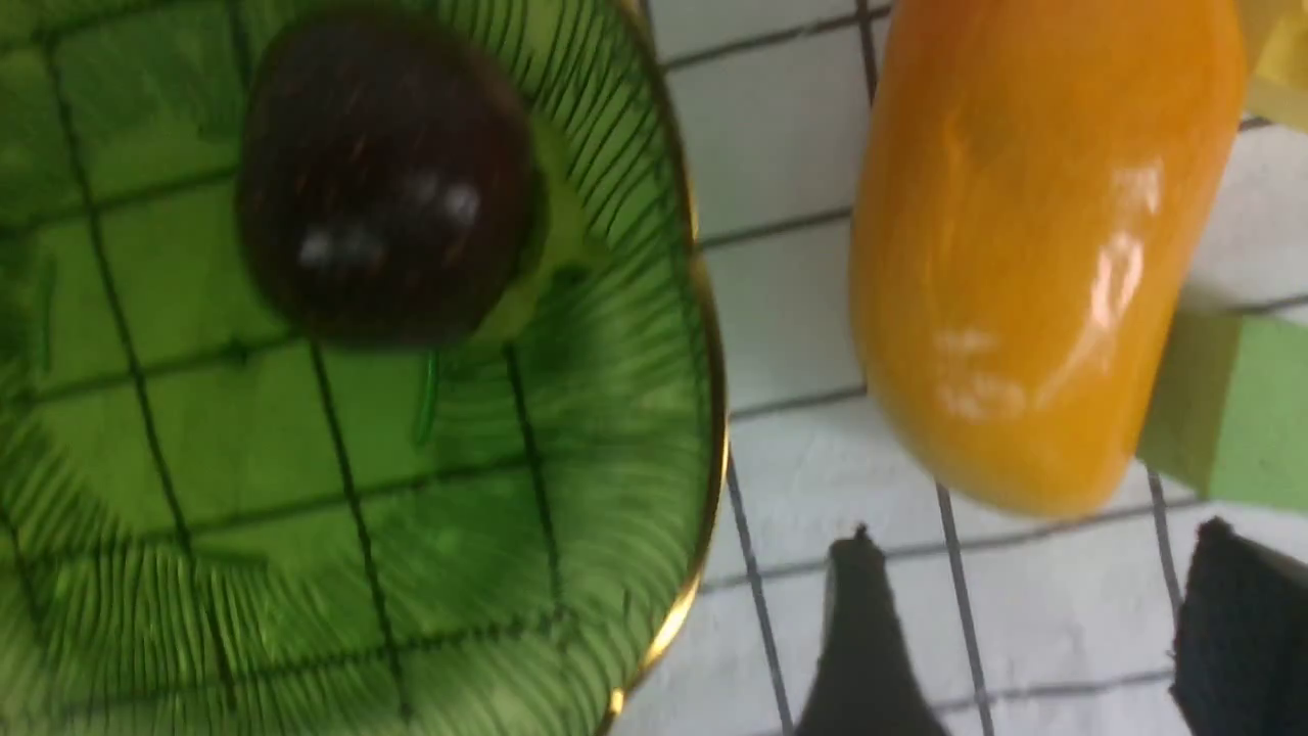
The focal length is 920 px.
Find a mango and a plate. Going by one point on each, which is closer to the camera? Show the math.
Mango: at (1042, 245), depth ≈ 16.9 cm
Plate: at (715, 441), depth ≈ 19.3 cm
Compare the depths: 16.9 < 19.3
Closer: mango
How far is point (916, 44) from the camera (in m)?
0.176
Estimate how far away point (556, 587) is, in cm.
23.7
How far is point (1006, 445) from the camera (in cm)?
17.9
